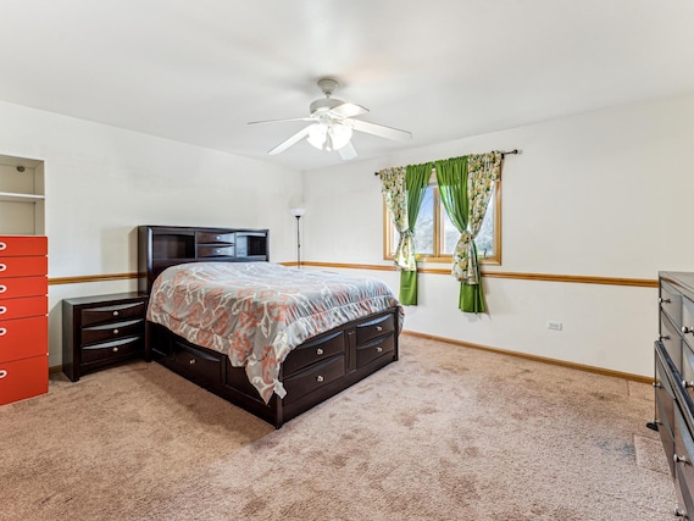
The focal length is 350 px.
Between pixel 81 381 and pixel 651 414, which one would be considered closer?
pixel 651 414

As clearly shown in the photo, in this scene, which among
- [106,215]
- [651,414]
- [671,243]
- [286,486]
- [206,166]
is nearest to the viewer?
[286,486]

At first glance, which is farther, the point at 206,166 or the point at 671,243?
the point at 206,166

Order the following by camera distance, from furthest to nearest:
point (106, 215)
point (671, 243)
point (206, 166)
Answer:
point (206, 166)
point (106, 215)
point (671, 243)

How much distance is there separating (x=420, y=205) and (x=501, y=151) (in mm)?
1104

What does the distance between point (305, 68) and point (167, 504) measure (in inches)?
107

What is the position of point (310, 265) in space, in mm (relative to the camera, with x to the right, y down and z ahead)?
(-618, 83, 5809)

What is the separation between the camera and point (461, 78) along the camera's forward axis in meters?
2.65

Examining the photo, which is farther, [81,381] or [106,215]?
[106,215]

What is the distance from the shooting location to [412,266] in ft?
14.8

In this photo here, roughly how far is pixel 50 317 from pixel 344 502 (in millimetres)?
3330

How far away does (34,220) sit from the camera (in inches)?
126

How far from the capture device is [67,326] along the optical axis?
316 centimetres

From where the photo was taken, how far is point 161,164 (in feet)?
13.4

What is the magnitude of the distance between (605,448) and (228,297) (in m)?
2.71

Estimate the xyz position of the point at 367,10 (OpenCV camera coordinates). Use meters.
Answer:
(0.11, -1.33, 1.85)

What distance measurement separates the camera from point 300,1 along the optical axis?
1784mm

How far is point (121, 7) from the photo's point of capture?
181cm

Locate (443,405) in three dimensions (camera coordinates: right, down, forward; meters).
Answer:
(0.74, 1.12, 2.69)

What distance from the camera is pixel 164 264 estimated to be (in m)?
3.87

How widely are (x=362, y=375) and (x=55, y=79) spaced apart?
11.3ft

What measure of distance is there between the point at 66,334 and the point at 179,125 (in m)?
2.33

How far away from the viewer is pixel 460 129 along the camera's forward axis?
383 cm
